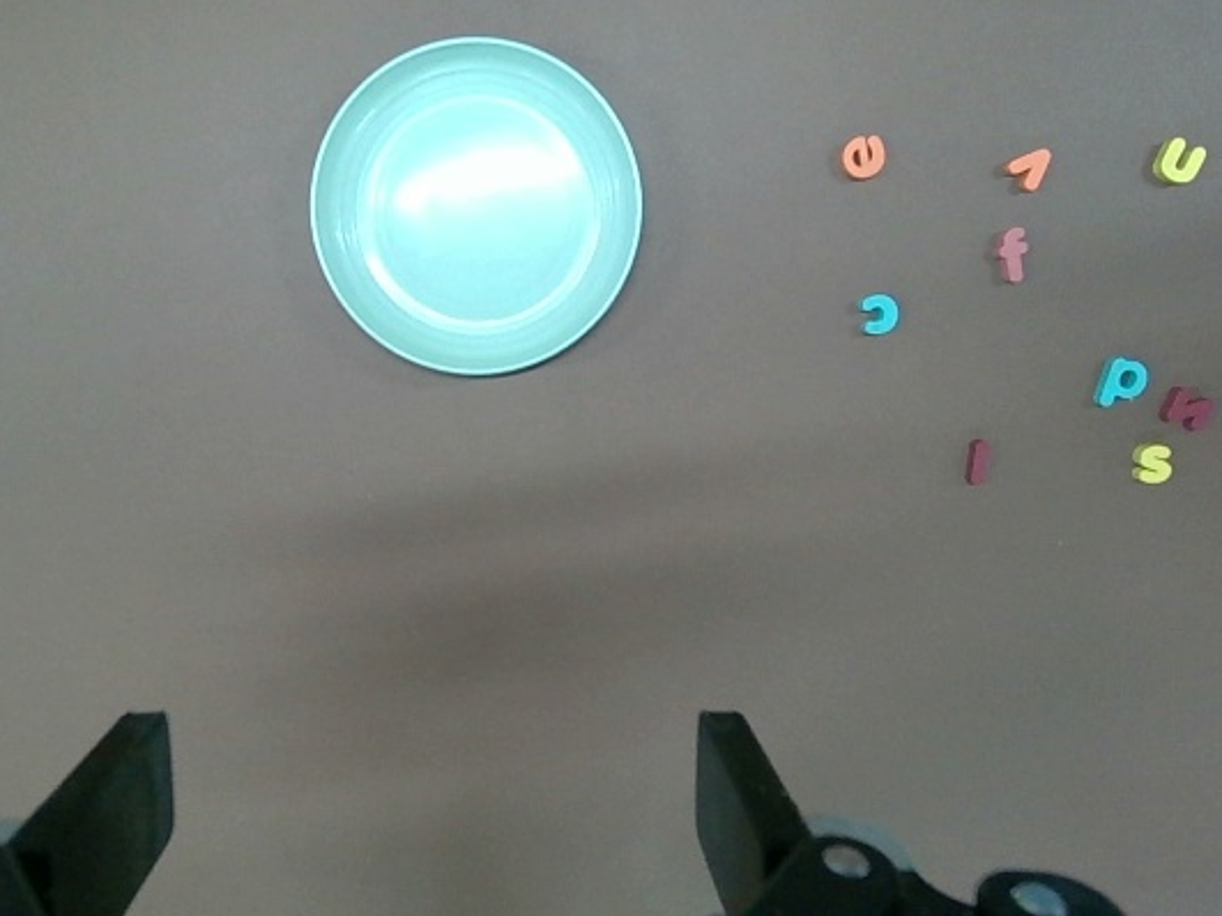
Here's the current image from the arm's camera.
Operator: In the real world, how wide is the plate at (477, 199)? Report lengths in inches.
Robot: roughly 7.7 inches
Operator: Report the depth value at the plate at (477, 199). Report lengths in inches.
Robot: roughly 21.5 inches
